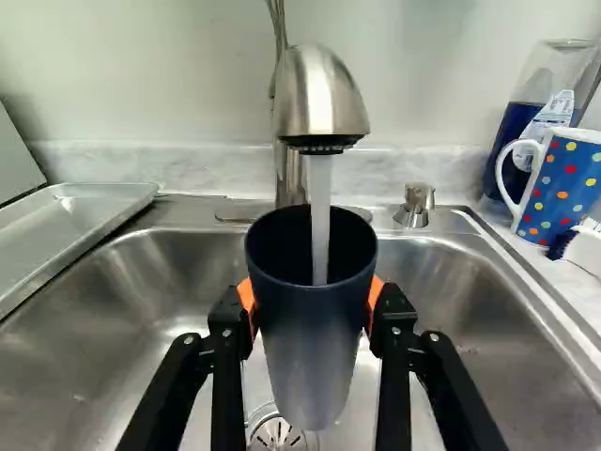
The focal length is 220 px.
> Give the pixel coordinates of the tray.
69,229
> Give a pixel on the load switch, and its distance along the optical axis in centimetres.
not in frame
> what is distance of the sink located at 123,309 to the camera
approx. 33.2 cm
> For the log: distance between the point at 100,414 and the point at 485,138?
approx. 72.4 cm
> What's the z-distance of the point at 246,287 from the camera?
approx. 14.1 cm
